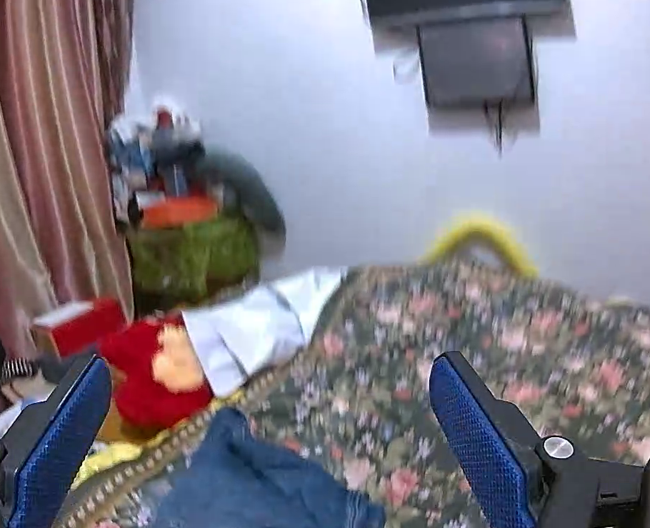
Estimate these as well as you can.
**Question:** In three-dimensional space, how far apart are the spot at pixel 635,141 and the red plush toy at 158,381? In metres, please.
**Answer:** roughly 1.59 m

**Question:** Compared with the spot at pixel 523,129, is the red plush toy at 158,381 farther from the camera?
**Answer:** no

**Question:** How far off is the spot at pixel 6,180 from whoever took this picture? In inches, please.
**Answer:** roughly 57 in

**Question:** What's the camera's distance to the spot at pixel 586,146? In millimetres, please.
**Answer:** roughly 1299 mm

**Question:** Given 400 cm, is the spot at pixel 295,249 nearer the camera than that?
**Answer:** yes

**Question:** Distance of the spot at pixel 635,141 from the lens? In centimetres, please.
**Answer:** roughly 120 cm

